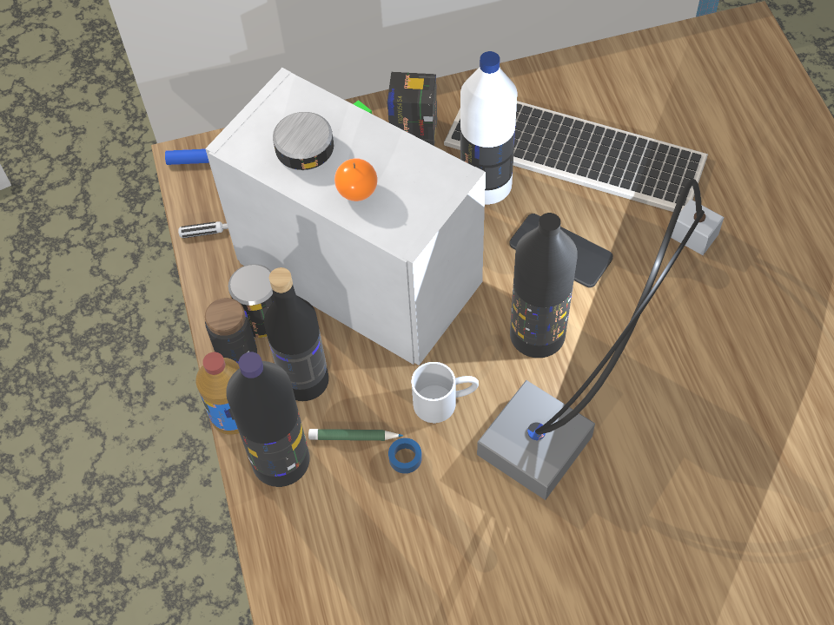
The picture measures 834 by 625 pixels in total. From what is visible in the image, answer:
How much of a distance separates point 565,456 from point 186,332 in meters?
1.42

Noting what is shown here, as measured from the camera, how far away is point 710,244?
200.9 cm

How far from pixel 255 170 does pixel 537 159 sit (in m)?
0.56

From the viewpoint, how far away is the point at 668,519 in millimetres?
1781

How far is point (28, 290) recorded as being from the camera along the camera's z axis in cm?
303.5

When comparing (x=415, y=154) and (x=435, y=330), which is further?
(x=435, y=330)

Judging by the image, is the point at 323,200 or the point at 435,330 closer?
the point at 323,200

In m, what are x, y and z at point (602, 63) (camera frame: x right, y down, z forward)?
(0.336, -0.452, 2.226)

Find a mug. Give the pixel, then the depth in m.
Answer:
(437, 391), 1.894 m

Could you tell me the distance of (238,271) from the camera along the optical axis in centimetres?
189.1

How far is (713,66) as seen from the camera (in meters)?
2.21

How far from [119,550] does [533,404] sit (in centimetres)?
125.1

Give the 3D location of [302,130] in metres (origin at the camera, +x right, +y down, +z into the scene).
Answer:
(-0.163, -0.259, 1.747)

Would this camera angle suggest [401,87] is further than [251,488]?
Yes

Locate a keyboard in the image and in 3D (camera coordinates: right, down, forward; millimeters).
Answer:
(599, 156), at (313, -267, 2098)

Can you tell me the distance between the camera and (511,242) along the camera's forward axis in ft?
6.64

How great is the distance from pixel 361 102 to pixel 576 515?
82.6 cm

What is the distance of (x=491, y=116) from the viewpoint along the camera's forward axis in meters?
1.88

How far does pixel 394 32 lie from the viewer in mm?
2447
